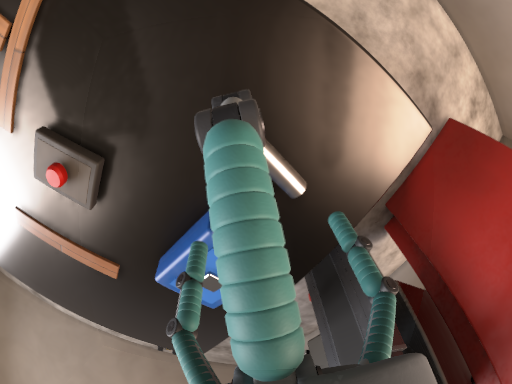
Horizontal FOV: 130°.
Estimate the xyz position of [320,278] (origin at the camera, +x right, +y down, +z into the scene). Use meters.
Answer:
(0.271, 0.364, 0.880)

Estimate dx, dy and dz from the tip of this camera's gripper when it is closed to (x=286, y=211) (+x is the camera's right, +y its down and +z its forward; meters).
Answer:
(0.043, 0.024, 0.161)

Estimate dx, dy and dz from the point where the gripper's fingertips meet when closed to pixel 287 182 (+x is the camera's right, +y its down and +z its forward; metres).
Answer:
(0.036, -0.017, 0.101)

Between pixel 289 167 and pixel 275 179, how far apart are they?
2.3cm

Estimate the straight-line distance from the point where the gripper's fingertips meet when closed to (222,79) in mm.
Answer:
151

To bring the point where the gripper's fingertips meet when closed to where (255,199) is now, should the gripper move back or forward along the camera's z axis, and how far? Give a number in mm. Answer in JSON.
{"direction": "back", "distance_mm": 130}

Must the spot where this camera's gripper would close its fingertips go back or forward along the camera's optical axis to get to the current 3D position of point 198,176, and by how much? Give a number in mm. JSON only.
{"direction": "forward", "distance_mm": 119}

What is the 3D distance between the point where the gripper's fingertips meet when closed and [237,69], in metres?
0.155

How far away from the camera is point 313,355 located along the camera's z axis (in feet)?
3.283

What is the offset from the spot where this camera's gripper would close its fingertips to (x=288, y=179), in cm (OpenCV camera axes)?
(3.7, -2.1, 9.9)

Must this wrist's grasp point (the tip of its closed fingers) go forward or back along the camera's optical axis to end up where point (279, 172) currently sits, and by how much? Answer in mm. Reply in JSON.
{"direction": "forward", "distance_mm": 93}

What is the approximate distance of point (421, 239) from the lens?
0.943 meters

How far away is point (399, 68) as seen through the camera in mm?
853

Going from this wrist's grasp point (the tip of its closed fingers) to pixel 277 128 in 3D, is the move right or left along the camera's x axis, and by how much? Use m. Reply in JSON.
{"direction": "right", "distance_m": 0.024}

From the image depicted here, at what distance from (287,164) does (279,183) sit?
2.6 cm

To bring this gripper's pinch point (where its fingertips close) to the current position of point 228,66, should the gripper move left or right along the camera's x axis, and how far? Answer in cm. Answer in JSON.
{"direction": "left", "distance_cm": 3.3}

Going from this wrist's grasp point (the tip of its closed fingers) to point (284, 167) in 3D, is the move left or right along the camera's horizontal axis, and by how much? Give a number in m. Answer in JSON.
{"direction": "right", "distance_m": 0.032}

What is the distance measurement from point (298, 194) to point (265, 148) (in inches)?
2.99

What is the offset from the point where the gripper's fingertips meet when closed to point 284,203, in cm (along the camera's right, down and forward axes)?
(3.9, 1.1, 15.3)

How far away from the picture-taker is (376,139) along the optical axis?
0.286m
